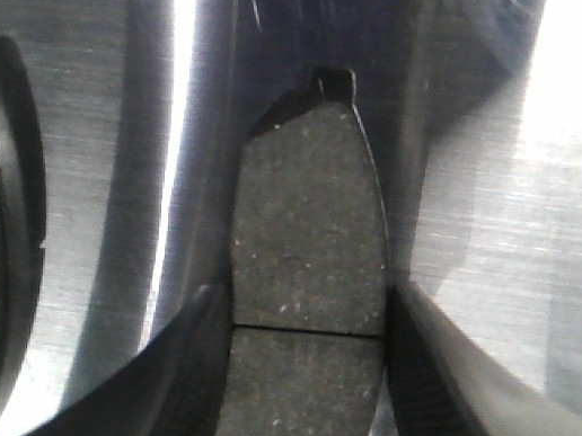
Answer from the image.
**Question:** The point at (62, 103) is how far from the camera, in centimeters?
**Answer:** 13.0 centimeters.

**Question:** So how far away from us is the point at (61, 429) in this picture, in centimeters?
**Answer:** 7.8 centimeters.

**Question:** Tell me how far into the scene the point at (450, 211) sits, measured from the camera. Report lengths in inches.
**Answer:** 4.9 inches.

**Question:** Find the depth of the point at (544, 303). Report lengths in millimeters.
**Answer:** 126 millimeters.

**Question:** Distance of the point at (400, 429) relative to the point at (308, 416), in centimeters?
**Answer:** 2.0 centimeters.

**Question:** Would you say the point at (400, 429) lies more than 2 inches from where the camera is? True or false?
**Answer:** True.

